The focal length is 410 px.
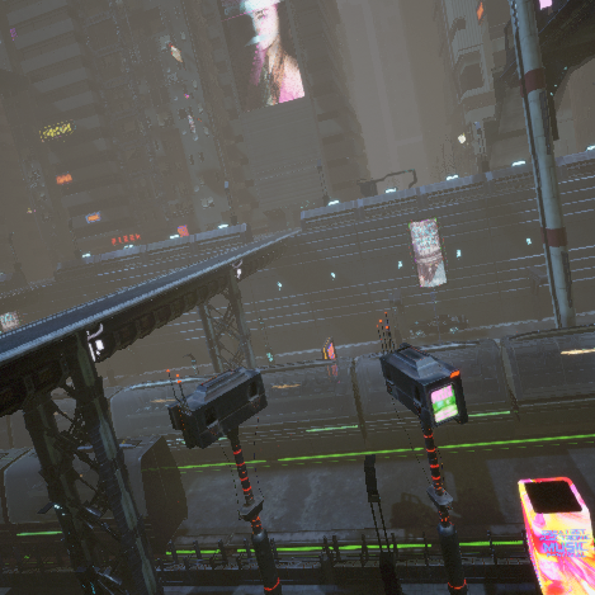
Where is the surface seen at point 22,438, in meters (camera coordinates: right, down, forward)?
(-19.44, 9.76, 31.77)

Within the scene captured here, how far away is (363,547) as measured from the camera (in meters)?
17.0

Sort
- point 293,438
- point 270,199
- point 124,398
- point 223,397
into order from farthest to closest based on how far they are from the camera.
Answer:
point 270,199 > point 124,398 > point 293,438 > point 223,397

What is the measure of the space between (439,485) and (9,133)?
8431 centimetres

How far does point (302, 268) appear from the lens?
134 feet

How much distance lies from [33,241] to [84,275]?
32.2 metres

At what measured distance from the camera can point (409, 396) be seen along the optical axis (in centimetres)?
1183

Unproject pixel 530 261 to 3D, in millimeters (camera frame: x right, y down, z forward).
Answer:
(21179, -3287, 35091)

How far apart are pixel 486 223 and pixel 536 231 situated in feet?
14.3

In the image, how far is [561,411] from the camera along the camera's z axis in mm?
20958

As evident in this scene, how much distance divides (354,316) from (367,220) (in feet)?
31.8

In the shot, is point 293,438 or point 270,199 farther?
point 270,199

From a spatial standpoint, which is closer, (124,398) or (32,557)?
(32,557)

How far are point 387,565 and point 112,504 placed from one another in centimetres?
1032

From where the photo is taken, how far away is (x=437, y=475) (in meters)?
12.6

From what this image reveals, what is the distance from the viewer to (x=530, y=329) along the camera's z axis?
34566 mm

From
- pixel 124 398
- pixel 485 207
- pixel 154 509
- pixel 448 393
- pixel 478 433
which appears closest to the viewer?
pixel 448 393

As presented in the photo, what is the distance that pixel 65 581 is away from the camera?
20.7m

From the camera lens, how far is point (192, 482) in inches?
1098

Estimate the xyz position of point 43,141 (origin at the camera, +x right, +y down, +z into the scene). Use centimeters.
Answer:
(-3367, -2111, 5494)

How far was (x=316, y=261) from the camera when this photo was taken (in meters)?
40.2

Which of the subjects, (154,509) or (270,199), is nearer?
(154,509)

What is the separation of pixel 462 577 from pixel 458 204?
29.5 meters
